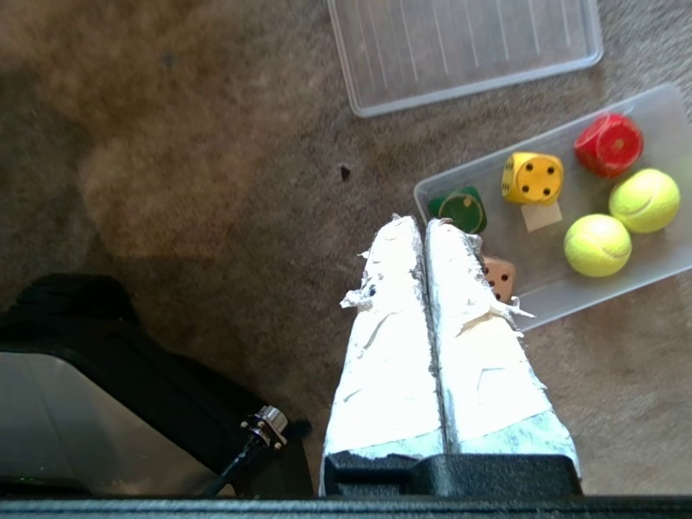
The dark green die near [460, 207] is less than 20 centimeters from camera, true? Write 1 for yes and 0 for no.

0

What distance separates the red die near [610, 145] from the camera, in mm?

Depth: 452 millimeters.

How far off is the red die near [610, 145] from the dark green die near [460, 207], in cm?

About 16.3 centimeters.

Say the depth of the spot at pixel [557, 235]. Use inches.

Around 20.1 inches.

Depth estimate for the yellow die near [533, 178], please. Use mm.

Maybe 461 millimeters.

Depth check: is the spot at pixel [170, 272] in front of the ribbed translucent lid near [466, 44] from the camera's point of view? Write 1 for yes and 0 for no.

0

